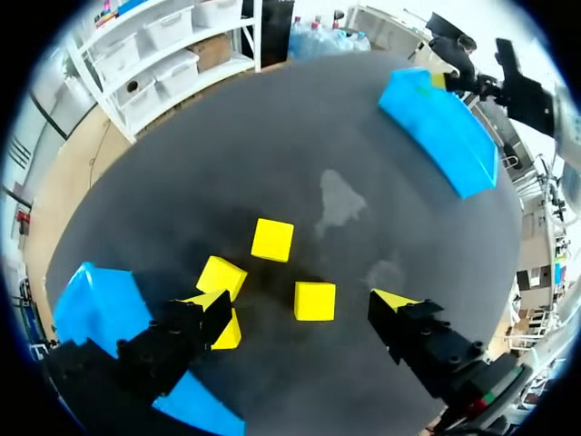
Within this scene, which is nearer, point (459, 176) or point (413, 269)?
point (413, 269)

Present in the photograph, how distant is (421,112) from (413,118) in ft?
0.07

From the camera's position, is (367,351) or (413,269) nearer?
(367,351)

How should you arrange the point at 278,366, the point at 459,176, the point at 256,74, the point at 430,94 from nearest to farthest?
the point at 278,366 < the point at 430,94 < the point at 459,176 < the point at 256,74

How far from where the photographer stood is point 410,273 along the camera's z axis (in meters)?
0.19

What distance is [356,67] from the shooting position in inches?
11.67

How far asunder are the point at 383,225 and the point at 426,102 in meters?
0.20

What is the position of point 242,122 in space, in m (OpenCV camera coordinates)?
(-0.073, -0.128, 0.214)

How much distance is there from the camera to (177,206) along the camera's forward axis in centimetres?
17.6

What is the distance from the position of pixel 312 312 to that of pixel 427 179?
24.0 cm

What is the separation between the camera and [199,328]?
0.210 ft

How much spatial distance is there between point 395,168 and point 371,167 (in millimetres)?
39

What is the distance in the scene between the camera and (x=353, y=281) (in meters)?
0.18

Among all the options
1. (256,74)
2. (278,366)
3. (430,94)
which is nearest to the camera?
(278,366)

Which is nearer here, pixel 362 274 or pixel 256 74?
pixel 362 274

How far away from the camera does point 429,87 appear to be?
0.572 feet

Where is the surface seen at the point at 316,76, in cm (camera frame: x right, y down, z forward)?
(3.0, -25.4, 26.3)

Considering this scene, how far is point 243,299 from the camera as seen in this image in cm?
16.3

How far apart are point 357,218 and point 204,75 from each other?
4.989 ft

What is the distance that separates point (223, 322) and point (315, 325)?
102 millimetres

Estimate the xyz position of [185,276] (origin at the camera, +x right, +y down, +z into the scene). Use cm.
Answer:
(-11.2, 5.4, 15.9)

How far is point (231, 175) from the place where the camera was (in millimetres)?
193

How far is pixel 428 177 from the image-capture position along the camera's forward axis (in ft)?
0.76
